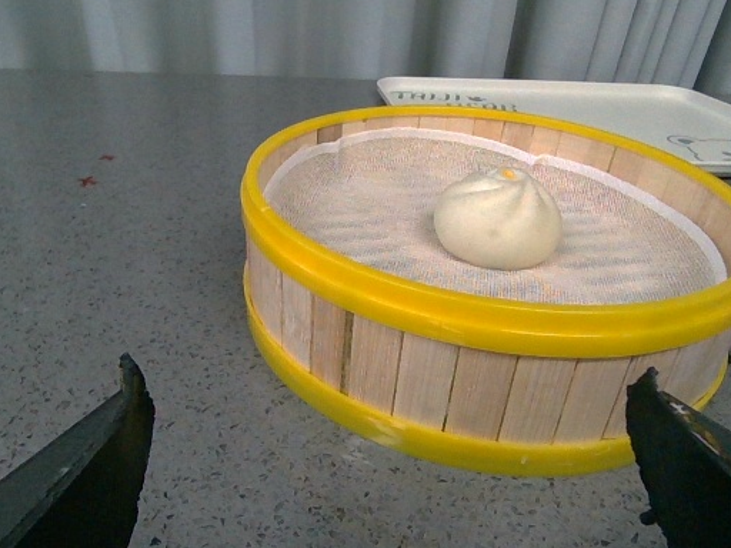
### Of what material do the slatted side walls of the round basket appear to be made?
Wood or bamboo

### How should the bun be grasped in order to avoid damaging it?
Gently, by its sides, without squeezing

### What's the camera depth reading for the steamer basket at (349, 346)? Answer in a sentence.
The steamer basket at (349, 346) lies at roughly 19.2 cm from the camera.

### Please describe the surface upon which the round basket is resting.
A grey, speckled, flat surface

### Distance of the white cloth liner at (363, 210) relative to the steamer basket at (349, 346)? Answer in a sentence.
In the real scene, the steamer basket at (349, 346) and the white cloth liner at (363, 210) are separated by 12.8 cm, point to point.

